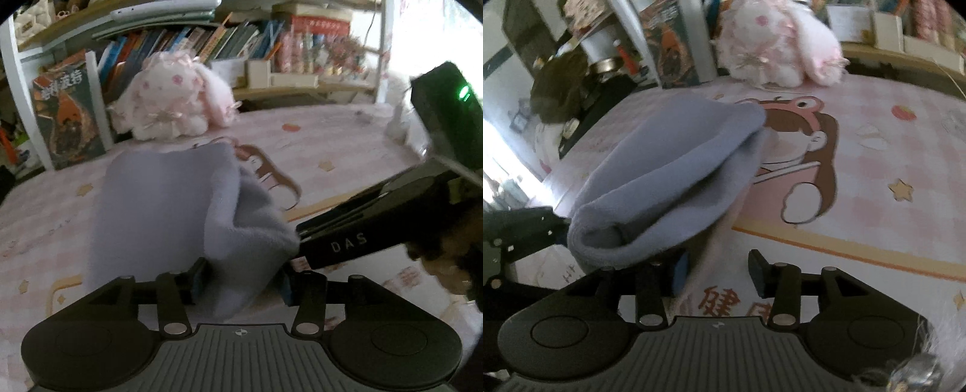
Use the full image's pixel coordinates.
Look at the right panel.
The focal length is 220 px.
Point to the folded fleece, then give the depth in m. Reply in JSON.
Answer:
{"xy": [670, 180], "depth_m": 0.152}

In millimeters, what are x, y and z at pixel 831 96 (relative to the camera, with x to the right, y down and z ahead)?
(161, -149, 266)

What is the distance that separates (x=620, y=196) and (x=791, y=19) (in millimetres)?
315

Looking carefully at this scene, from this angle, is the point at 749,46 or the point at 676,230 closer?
the point at 676,230

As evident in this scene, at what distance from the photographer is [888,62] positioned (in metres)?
0.243

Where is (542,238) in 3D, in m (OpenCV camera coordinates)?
(-0.127, 0.027, 0.125)

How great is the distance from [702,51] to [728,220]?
391 millimetres

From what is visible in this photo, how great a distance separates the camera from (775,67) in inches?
11.56

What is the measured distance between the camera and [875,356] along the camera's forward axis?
34 millimetres

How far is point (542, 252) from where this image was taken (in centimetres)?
29.1

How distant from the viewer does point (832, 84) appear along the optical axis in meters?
0.284

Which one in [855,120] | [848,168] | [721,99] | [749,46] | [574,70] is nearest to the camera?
[848,168]

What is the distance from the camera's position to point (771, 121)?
27.5 cm

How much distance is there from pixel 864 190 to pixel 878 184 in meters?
0.016

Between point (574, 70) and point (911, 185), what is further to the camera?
point (574, 70)

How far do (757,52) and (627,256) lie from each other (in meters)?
0.338

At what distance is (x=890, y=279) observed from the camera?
117mm

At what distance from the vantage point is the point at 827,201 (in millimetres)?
178
